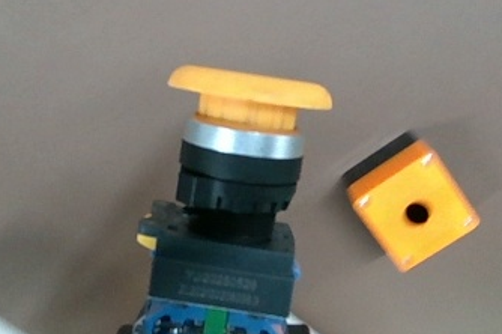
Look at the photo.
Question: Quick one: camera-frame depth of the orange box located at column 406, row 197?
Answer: 18.1 inches

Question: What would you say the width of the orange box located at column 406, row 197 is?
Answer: 3.0 inches

